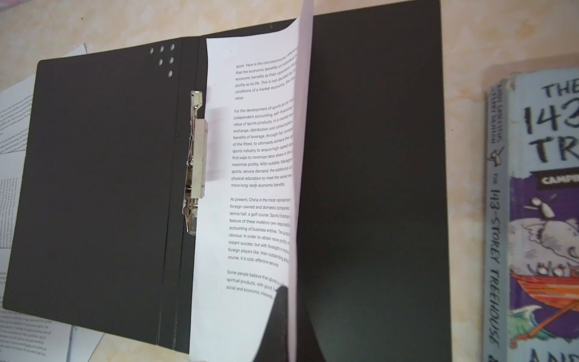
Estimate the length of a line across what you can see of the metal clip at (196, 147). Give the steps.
Actual size ≈ 13.9 cm
Opposite edges: (190, 234), (201, 92)
Apparent size = √((201 - 190)² + (234 - 92)²) = 142 px
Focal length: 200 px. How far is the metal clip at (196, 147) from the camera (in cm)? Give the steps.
Depth = focal length · actual size / apparent size = 200 · 13.9 / 142 = 19.6 cm
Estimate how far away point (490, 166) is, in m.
0.148
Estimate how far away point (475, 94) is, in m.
0.159
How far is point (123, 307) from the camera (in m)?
0.214
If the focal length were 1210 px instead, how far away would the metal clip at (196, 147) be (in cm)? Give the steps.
Depth = focal length · actual size / apparent size = 1210 · 13.9 / 142 = 118.4 cm
